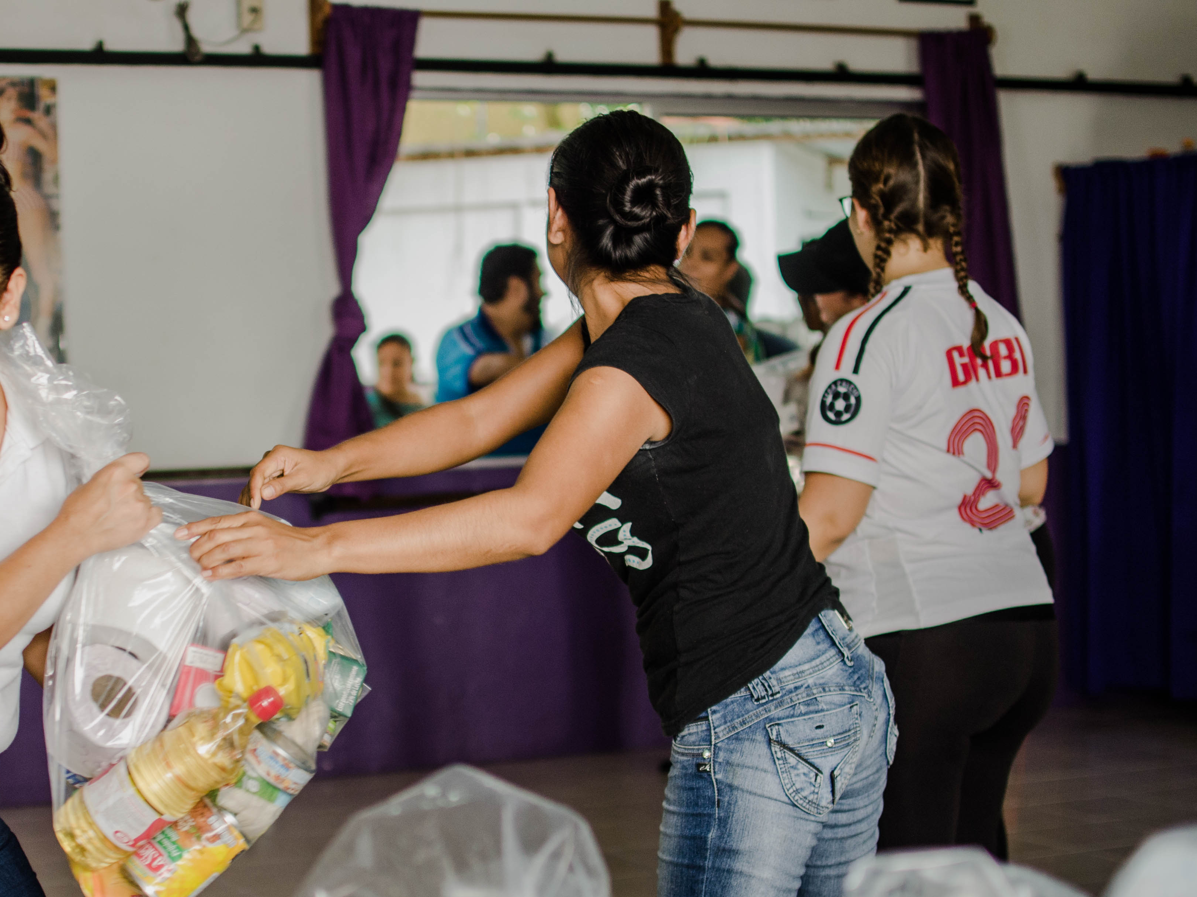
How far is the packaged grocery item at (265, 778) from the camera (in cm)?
163.0
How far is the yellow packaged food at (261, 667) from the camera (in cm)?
164.0
